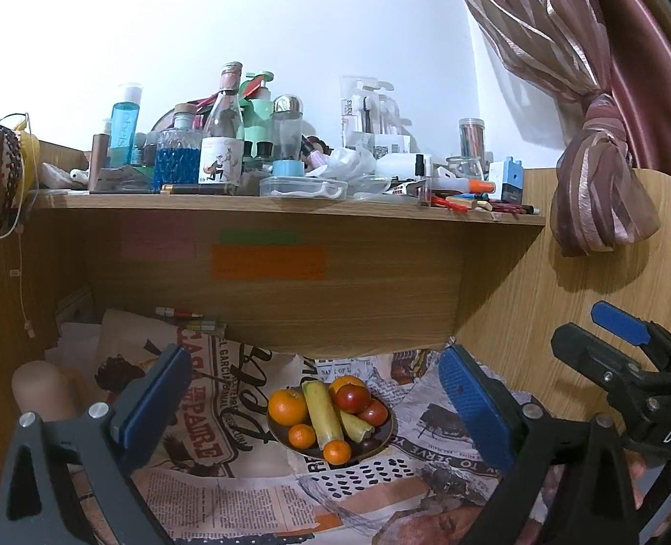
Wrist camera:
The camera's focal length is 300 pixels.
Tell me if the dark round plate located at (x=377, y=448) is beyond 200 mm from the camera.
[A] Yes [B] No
[A] Yes
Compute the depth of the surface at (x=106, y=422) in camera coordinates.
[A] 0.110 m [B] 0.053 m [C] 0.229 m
[B] 0.053 m
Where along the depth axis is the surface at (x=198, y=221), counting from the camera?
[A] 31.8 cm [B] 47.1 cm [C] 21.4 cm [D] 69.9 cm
[B] 47.1 cm
